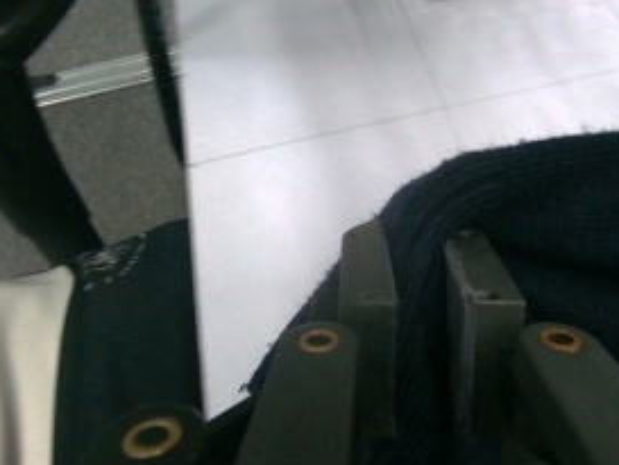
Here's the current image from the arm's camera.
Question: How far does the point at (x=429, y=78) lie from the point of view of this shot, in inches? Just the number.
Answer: 8.0

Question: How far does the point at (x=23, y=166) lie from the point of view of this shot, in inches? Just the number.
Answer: 14.3

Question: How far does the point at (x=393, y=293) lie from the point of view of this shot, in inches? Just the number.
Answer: 3.1

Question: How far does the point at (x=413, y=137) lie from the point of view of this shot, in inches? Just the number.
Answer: 7.6

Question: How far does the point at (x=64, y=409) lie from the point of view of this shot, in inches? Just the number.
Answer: 10.1

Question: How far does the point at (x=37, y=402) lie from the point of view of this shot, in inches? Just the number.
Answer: 10.1

